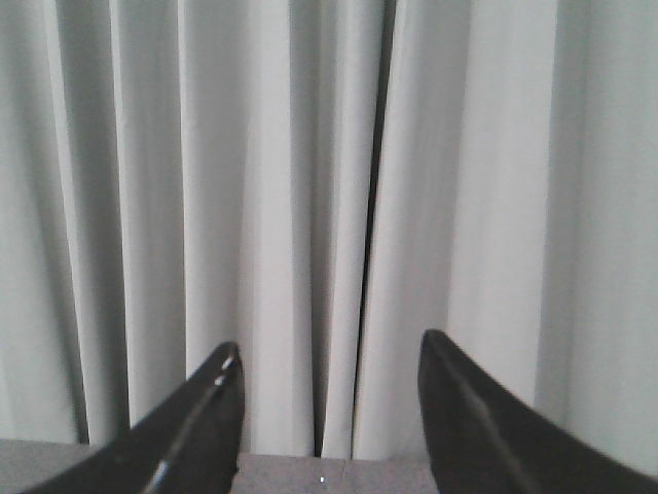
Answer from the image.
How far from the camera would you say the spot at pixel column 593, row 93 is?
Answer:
24.9in
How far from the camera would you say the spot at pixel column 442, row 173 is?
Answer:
26.4in
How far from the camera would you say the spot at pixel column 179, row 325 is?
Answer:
29.7in
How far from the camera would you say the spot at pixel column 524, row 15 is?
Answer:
24.1in
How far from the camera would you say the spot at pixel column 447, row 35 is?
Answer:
24.8in
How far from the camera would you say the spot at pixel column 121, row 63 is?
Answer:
25.9in
